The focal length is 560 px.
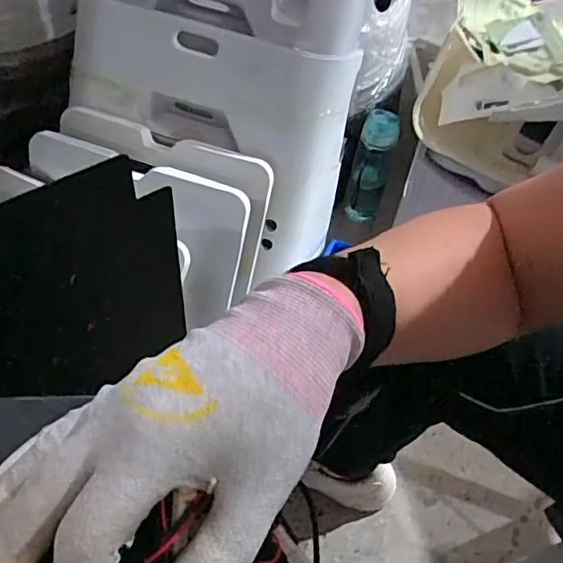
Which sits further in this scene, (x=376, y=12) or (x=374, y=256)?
(x=376, y=12)

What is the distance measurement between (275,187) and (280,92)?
145 mm

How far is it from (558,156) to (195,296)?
2.298 ft

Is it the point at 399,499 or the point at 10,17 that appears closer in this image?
the point at 399,499

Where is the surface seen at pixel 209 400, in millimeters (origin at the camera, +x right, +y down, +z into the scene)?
(-26, 43, 204)

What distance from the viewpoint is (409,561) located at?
31.32 inches

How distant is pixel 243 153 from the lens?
0.859m

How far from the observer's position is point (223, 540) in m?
0.204

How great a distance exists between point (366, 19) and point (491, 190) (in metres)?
0.389

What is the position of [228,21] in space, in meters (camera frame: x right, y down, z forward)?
(-0.077, -0.381, 0.823)

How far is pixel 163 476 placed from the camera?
0.197 metres

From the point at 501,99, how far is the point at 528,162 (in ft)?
0.650

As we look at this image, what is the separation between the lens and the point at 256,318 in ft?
0.765

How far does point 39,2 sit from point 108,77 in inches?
12.88

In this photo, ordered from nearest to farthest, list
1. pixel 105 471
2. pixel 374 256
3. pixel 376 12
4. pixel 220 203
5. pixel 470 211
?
pixel 105 471, pixel 374 256, pixel 470 211, pixel 220 203, pixel 376 12

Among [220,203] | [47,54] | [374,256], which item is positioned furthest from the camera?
[47,54]

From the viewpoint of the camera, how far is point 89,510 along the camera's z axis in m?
0.189

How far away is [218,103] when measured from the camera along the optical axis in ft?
2.800

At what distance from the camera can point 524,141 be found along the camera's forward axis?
1061 mm

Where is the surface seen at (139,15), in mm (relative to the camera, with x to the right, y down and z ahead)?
(-209, -391, 826)

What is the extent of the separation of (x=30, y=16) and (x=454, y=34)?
779 mm

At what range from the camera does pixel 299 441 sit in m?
0.215

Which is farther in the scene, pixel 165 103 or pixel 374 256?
pixel 165 103
